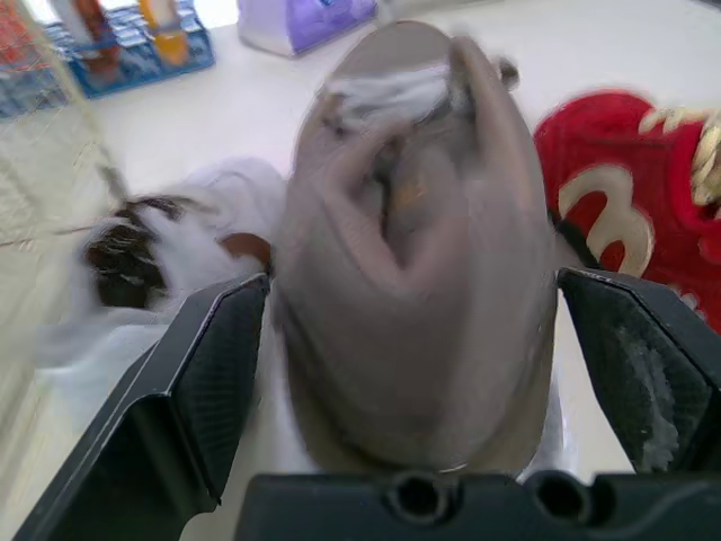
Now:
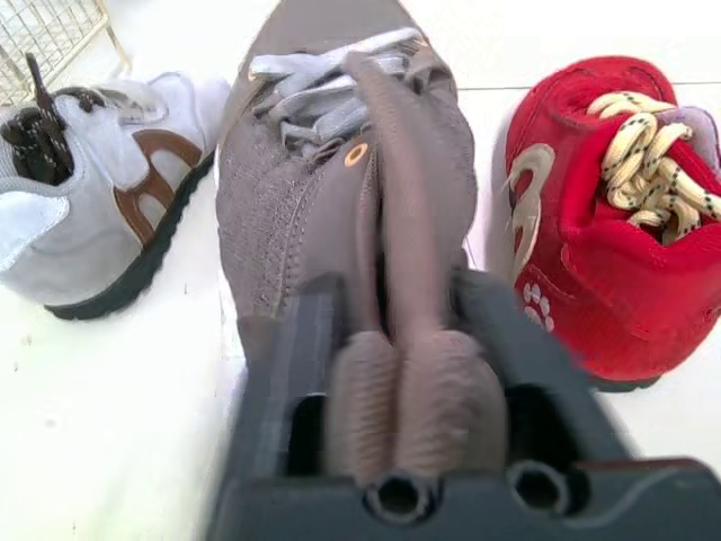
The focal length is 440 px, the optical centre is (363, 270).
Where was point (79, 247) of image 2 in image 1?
hidden
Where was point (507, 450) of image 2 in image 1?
on the gripper
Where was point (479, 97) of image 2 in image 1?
hidden
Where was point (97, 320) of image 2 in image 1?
hidden
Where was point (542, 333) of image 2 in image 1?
on the gripper
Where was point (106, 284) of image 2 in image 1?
hidden
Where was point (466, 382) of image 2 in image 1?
moved
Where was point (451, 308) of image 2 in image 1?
on the gripper
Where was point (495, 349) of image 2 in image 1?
on the gripper
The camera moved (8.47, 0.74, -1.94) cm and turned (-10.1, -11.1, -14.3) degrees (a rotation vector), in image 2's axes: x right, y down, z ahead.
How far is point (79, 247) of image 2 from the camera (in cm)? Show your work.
In image 1: hidden, so can't triangulate
Estimated depth ≈ 16.8 cm
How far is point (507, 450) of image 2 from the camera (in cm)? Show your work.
In image 1: it moves with the camera, so can't triangulate
Estimated depth ≈ 6.5 cm
